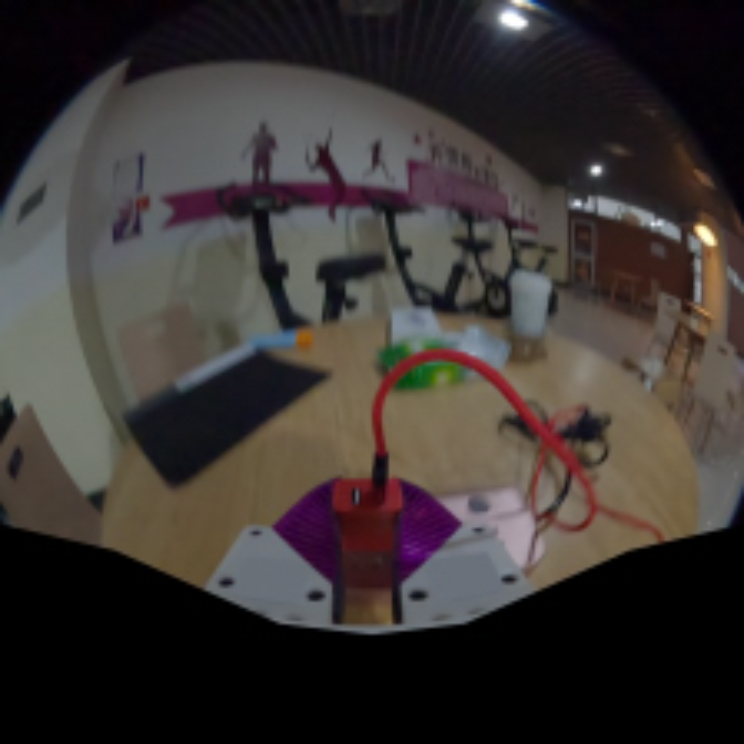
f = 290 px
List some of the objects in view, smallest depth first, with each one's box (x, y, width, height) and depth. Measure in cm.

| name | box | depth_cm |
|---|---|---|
| pink smartphone | [438, 488, 107, 83] | 18.7 |
| black cable | [498, 399, 50, 43] | 32.0 |
| black mat | [123, 352, 206, 133] | 32.9 |
| green snack package | [379, 339, 86, 50] | 42.5 |
| white plastic cup | [512, 269, 39, 70] | 47.0 |
| wooden chair | [120, 302, 86, 97] | 95.2 |
| exercise bike | [216, 186, 169, 143] | 126.7 |
| exercise bike | [362, 189, 140, 127] | 189.9 |
| exercise bike | [488, 223, 70, 96] | 281.8 |

